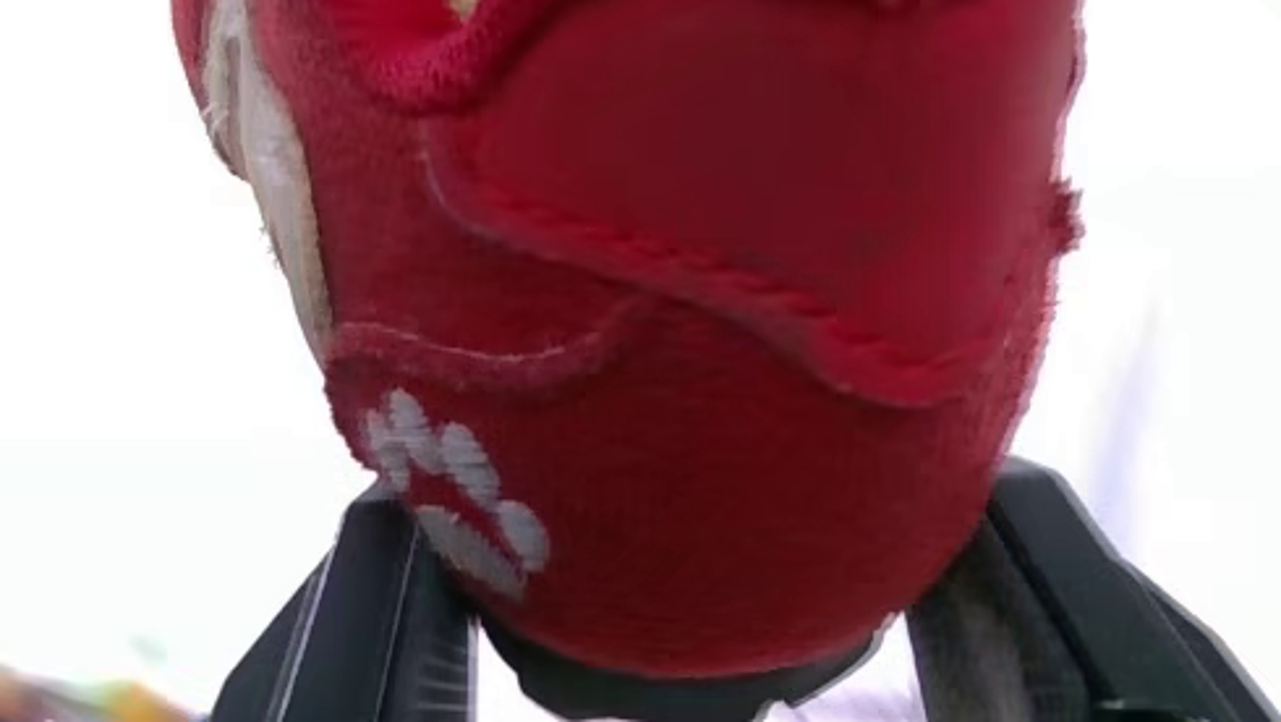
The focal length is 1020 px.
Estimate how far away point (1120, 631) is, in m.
0.066
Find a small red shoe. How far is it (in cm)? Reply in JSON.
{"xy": [647, 145], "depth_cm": 5.4}
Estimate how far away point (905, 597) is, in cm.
7.3
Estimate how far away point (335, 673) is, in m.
0.068
